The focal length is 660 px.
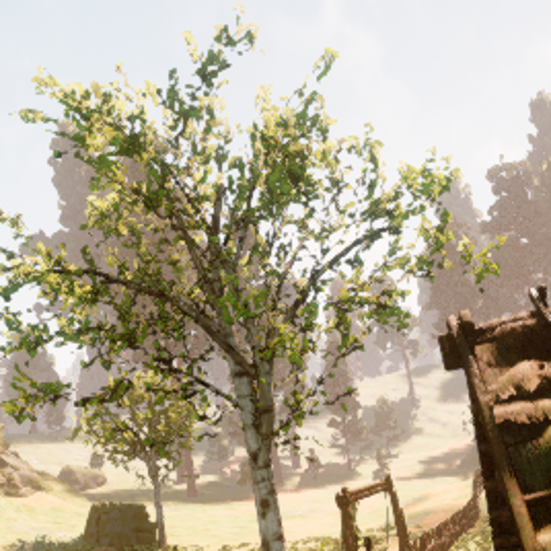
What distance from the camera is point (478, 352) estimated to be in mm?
9991

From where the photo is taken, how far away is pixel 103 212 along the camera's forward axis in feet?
71.5

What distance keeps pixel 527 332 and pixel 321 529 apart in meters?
37.2

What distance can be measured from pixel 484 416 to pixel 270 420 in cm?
847

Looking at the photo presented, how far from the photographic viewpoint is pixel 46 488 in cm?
5106

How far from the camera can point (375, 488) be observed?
24531mm

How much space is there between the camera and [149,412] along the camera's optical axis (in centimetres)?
3534

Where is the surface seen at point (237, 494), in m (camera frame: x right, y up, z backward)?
(-3.72, -22.75, -66.63)

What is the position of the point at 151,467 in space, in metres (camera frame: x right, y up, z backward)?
(-6.86, -10.95, -36.84)

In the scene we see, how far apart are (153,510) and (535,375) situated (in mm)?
47288

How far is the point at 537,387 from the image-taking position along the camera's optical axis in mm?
8915

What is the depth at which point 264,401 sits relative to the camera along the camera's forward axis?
1660 centimetres

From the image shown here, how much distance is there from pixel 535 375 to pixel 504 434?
3.41 feet

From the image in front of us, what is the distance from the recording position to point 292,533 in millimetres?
41868

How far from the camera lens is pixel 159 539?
36221 mm

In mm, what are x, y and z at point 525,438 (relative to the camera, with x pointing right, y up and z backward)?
(3333, -2201, -8416)

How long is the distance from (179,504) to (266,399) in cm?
4513
